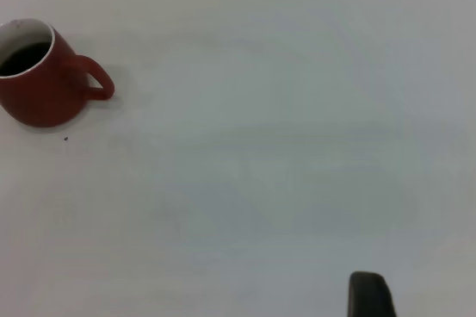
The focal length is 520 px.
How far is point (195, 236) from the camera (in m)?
0.507
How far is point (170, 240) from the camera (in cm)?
50.6
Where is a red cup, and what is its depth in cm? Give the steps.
Position in the image: (39, 83)
Edges: (57, 31), (57, 125)
Span in pixels = 125 - 31 = 94 px
Physical span ≈ 10.2 cm
Distance = focal length · physical span / span in pixels = 520 · 10.2 / 94 = 56.4 cm
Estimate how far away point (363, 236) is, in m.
0.499
